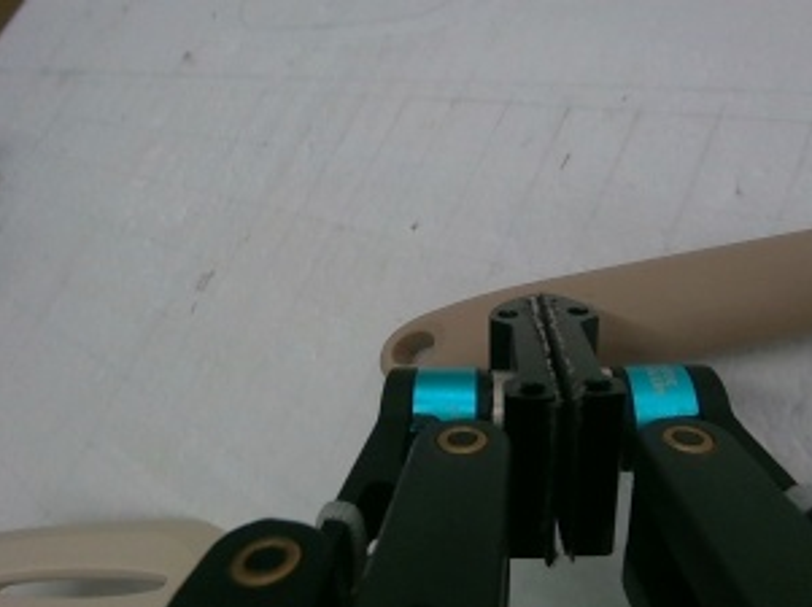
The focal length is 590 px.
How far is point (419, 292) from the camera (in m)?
0.152
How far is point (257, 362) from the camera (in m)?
0.170
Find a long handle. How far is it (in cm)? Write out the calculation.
Position in the image: (694, 303)
Endpoints: (709, 248), (728, 347)
Apparent span = sqrt((728 - 709)**2 + (347 - 248)**2) = 101 px
True span ~ 1.7 cm
Depth = focal length * true span / apparent span = 590 * 1.7 / 101 = 9.9 cm
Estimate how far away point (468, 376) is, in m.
0.085
